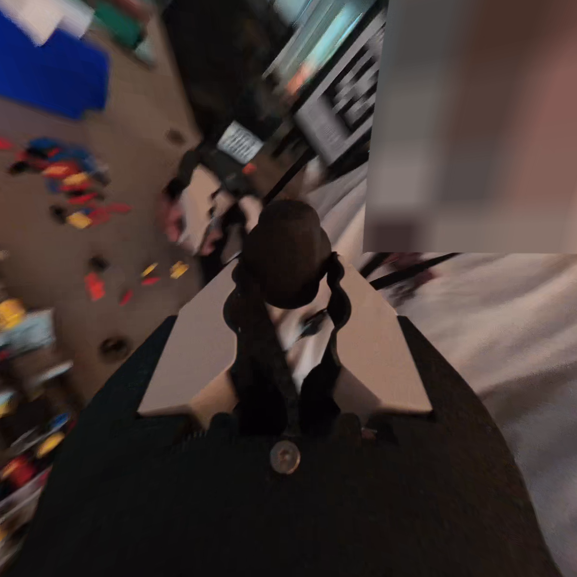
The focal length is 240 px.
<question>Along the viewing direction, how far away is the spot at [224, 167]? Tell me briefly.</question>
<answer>About 265 mm from the camera.</answer>
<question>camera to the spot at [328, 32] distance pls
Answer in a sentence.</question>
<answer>Its depth is about 4531 mm.</answer>
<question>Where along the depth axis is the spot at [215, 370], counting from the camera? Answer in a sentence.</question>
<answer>I'd estimate 71 mm.</answer>
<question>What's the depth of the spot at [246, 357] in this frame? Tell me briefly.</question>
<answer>Roughly 294 mm from the viewpoint.</answer>
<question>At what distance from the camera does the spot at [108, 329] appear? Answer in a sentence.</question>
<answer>I'd say 225 mm.</answer>
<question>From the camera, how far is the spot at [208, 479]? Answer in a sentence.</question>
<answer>Its depth is about 46 mm.</answer>
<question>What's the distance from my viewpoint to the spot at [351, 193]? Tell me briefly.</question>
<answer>375 mm or so.</answer>
